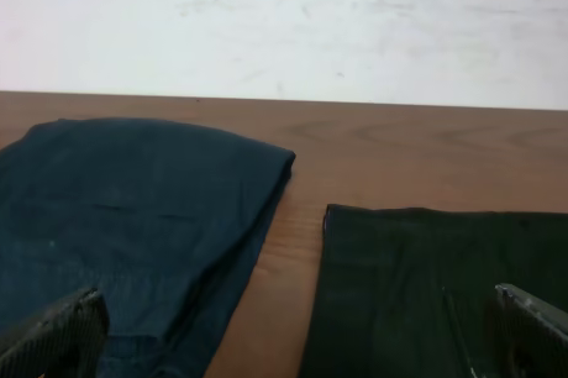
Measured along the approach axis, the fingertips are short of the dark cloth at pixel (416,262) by 181 mm.
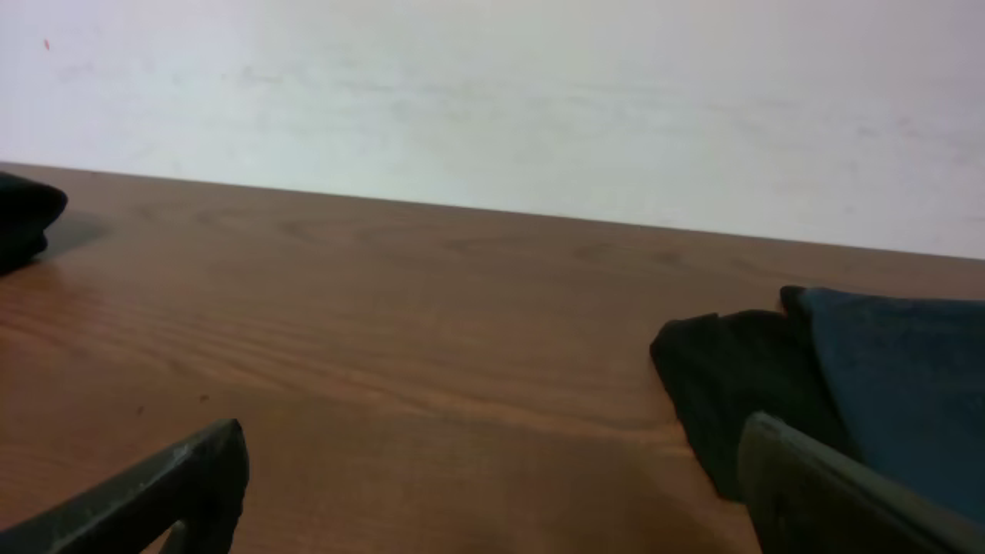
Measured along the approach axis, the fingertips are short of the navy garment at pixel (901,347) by 233 mm.
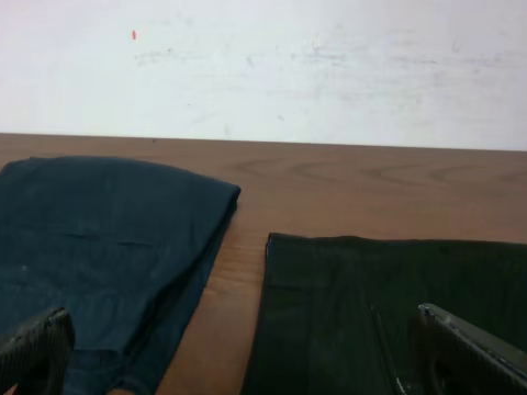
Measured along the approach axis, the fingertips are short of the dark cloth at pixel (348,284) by 181 mm.
